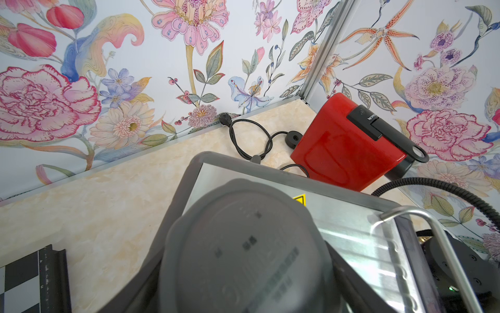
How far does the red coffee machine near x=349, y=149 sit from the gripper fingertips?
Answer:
roughly 36.5cm
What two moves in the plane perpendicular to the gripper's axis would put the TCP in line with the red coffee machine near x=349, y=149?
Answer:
right: 22.2cm and down: 7.8cm
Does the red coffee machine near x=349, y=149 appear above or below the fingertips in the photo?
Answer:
above
